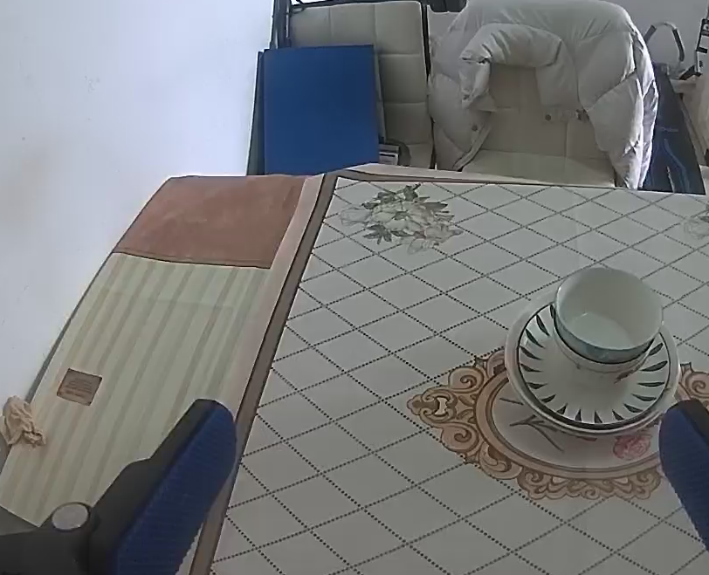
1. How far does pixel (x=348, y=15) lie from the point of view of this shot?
Somewhere near 124.5 centimetres.
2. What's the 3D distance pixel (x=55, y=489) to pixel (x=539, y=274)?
About 70.9 centimetres.
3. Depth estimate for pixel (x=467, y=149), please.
I'd say 131.1 centimetres.
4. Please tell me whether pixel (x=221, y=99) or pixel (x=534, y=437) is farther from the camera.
That's pixel (x=221, y=99).
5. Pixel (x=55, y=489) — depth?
Looks like 58.7 centimetres.
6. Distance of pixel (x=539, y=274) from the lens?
It's roughly 68.3 centimetres from the lens.
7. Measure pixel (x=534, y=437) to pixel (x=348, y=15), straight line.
Roughly 113.1 centimetres.
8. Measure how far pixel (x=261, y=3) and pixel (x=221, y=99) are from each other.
Roughly 30.1 centimetres in a straight line.
